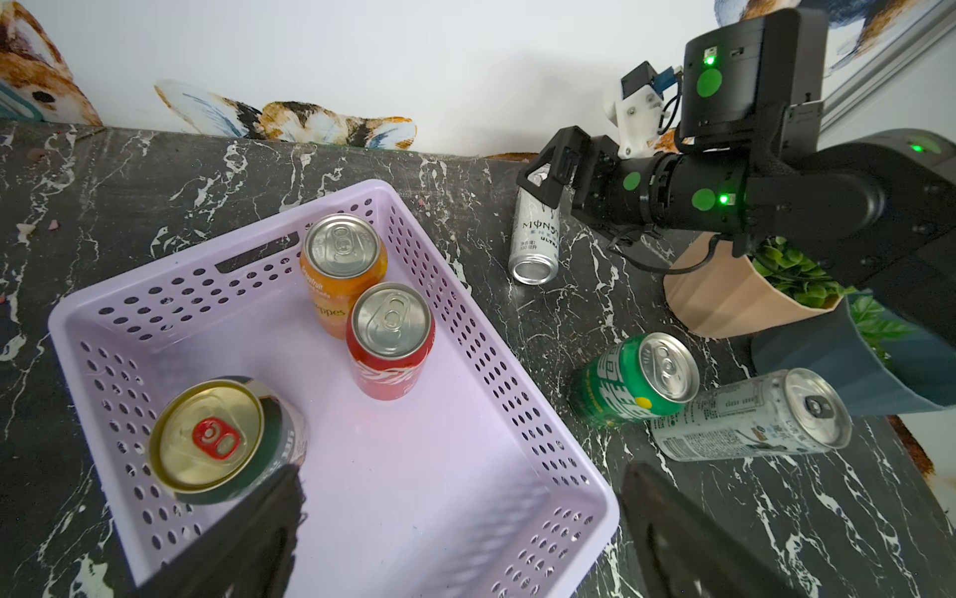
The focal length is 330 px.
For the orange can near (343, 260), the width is 5.3 centimeters.
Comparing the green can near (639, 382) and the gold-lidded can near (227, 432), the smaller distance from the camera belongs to the gold-lidded can.
